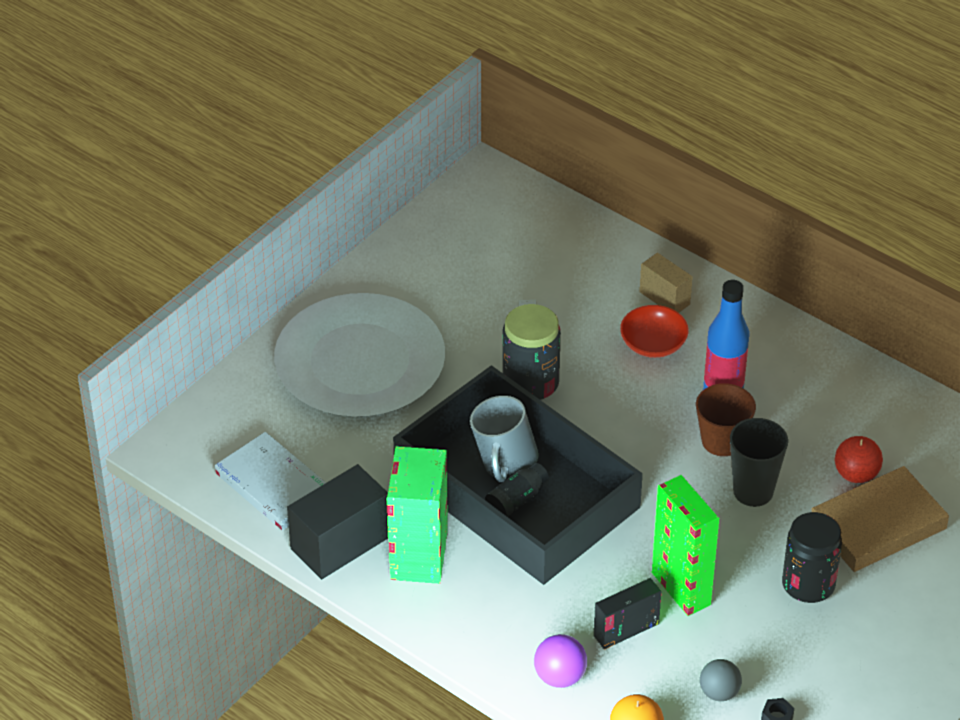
what depth is the spot at pixel (542,536) at
1. 7.39 m
2. 3.77 m
2
Tell me the distance from the viewpoint to the spot at pixel (837,523).
1. 2.29 m
2. 3.63 m
2
Estimate the true distance between the cup at (722,415) and the box at (338,521).
1. 0.62 m
2. 0.18 m
3. 0.33 m
1
distance the jar at (812,557) and the spot at pixel (877,653)
1. 0.08 m
2. 0.16 m
2
please estimate depth for the jar at (812,557)
1. 5.91 m
2. 2.21 m
3. 3.61 m
4. 9.67 m
3
